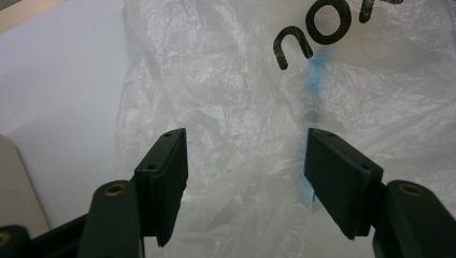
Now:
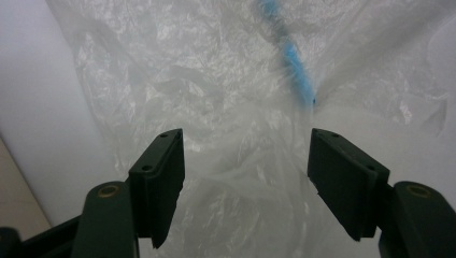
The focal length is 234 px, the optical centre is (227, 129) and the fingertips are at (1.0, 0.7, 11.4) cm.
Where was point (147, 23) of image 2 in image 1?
[191, 64]
